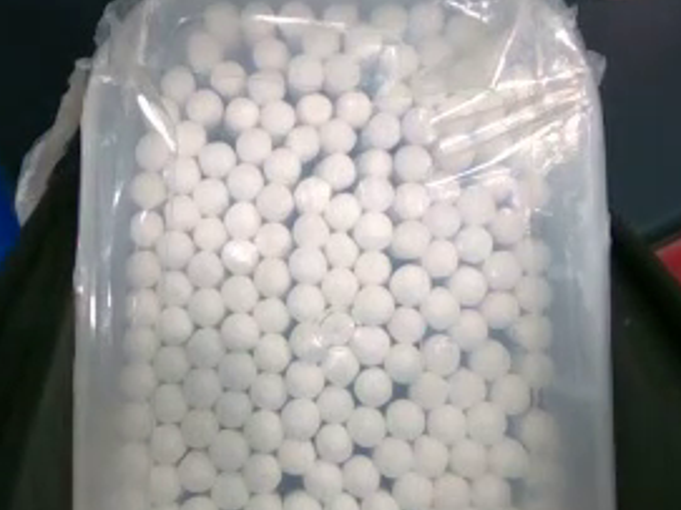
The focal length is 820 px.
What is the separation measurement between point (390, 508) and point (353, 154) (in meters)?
0.044

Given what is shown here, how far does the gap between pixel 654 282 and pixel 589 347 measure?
0.50 inches

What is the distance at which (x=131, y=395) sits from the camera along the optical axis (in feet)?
0.332

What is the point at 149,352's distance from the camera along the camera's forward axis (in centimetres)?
10.2

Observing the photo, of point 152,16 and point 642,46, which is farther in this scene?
point 642,46

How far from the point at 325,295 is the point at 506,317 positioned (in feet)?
0.075

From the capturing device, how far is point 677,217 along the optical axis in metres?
0.360

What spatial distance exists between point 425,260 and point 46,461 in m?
0.052

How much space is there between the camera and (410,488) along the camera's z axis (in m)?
0.104

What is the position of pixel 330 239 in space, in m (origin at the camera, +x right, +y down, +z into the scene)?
(-0.002, -0.002, 0.106)

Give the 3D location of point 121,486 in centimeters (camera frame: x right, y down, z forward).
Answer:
(-2.7, 2.8, 10.0)

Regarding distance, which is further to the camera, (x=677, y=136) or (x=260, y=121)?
(x=677, y=136)

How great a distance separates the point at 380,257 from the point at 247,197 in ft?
0.061

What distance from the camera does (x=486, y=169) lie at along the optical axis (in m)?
0.110

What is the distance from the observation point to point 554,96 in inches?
4.38

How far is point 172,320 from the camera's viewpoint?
0.103 metres

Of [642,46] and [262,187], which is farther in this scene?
[642,46]

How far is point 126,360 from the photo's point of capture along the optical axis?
102mm

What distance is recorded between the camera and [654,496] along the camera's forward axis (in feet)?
0.316

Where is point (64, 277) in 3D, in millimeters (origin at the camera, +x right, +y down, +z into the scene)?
(-35, 3, 103)
